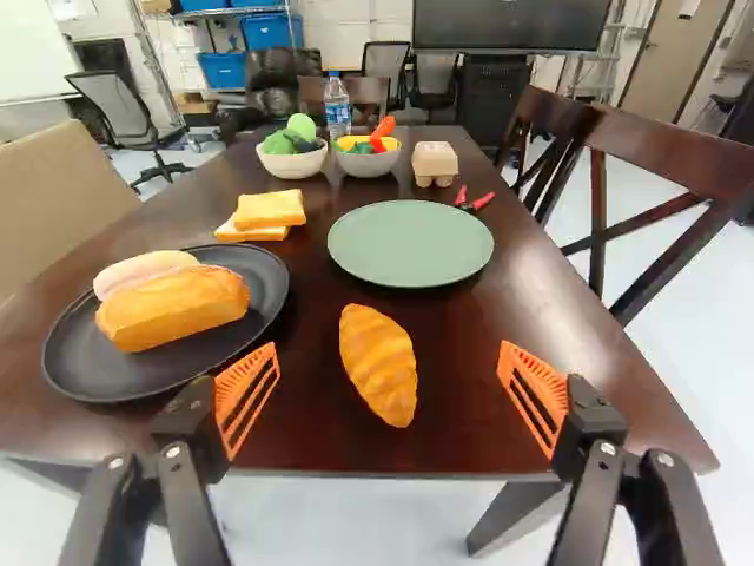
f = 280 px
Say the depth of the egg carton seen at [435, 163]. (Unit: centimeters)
60.4 centimeters
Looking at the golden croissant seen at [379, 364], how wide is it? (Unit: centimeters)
6.5 centimeters
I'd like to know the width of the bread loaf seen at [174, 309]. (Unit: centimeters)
7.0 centimeters
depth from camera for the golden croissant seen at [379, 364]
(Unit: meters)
0.240 meters
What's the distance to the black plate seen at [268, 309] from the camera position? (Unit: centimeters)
33.6 centimeters
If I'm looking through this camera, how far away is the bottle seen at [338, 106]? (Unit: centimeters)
66.1 centimeters
